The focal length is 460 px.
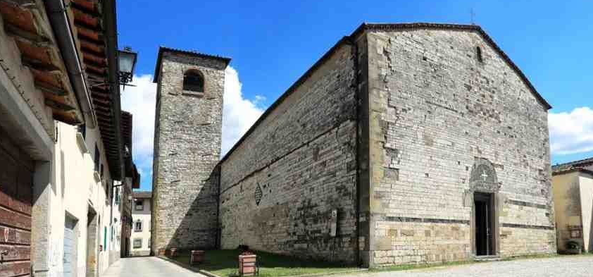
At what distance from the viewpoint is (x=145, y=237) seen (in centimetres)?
4901

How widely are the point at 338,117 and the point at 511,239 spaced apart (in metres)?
7.42

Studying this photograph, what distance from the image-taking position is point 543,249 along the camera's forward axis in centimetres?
1702

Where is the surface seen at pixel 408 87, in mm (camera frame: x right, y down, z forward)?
(3427, -1546, 14029)

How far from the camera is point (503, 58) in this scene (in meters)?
17.7

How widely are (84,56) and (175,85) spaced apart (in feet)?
83.3

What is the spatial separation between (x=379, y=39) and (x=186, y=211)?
19.4 m

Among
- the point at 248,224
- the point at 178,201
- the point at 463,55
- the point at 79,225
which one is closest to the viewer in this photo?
the point at 79,225

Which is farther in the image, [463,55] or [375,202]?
[463,55]

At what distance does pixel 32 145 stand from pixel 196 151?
84.2 feet

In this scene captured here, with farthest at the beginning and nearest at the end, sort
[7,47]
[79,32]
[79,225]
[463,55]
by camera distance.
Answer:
1. [463,55]
2. [79,225]
3. [79,32]
4. [7,47]

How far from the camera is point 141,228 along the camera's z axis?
48.6 meters

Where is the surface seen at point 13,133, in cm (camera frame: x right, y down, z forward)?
(-259, -4, 417)

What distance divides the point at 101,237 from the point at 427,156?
9994 mm

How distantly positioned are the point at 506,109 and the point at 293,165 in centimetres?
823

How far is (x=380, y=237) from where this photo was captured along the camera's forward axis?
12.1 meters

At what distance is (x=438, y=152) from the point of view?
1425cm

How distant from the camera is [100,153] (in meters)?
12.3

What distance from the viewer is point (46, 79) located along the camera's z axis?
427 centimetres

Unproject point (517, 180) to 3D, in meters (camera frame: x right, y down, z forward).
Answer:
(8.06, 1.54, 16.77)

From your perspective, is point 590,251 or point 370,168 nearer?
point 370,168

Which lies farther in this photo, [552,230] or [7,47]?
[552,230]

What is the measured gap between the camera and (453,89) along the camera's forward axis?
50.5ft
